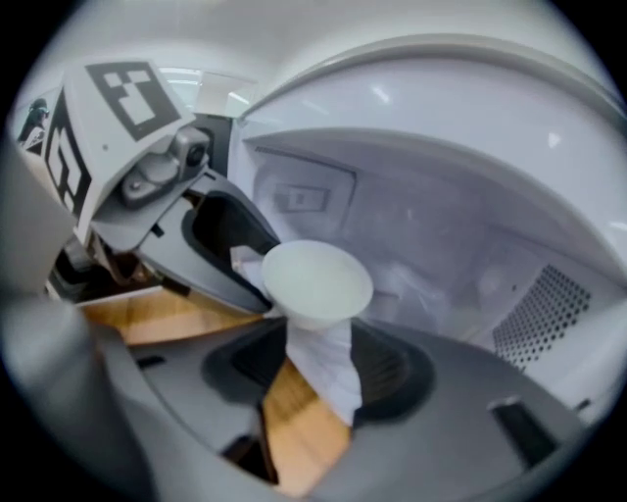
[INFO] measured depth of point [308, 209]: 31.3 centimetres.
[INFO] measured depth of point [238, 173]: 16.3 centimetres.
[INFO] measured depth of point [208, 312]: 18.0 centimetres.
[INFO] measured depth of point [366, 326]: 8.0 centimetres.
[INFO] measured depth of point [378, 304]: 20.7 centimetres.
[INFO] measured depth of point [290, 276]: 12.2 centimetres.
